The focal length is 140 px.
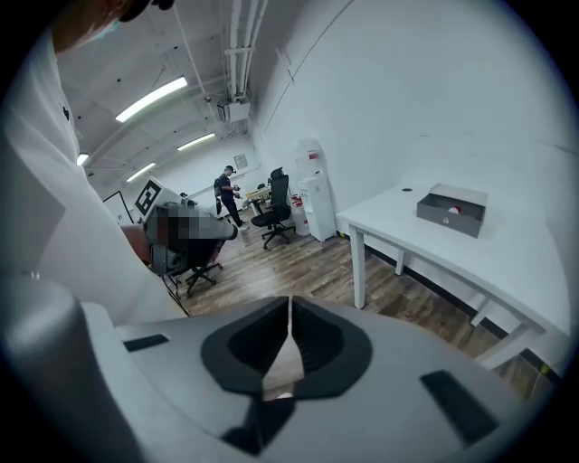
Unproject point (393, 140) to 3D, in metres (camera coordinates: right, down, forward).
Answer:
(0.600, -0.511, 0.597)

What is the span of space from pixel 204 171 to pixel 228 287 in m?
3.780

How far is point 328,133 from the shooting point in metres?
1.032

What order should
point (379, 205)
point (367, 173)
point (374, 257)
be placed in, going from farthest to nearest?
1. point (374, 257)
2. point (367, 173)
3. point (379, 205)

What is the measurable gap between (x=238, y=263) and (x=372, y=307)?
1.513 m

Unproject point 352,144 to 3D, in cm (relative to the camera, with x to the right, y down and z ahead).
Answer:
(47.1, -63.4, 87.9)

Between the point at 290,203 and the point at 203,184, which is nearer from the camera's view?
the point at 290,203

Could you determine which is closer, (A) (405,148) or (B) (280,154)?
(A) (405,148)

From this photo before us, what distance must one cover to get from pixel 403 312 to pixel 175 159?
556.3 cm

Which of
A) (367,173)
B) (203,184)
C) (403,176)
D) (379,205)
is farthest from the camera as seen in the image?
(203,184)

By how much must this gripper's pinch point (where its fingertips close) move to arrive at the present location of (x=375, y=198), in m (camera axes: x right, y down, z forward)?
(0.417, -0.196, 0.473)

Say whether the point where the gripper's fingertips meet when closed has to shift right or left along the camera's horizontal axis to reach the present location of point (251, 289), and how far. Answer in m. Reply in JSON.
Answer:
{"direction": "left", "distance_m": 0.346}

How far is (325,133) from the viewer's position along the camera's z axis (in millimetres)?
1072

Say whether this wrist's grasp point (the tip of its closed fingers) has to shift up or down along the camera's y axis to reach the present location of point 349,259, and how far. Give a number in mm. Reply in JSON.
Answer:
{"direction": "down", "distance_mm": 232}

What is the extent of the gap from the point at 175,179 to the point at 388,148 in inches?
198.25

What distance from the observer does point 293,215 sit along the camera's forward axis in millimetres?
1753

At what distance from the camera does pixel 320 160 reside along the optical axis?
4.246 ft

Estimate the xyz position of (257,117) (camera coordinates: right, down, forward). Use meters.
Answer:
(-0.683, -2.363, 2.381)

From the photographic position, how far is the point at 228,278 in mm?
1446

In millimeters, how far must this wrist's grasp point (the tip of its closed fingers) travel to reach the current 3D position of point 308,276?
1121

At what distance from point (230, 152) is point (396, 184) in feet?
14.128

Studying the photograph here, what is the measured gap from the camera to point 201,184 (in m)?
3.635

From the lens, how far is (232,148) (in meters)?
3.594

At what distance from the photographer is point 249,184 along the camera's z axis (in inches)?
156.79

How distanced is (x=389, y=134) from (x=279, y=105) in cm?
162.3

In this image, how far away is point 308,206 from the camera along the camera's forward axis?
1463 mm

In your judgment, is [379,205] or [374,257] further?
[374,257]
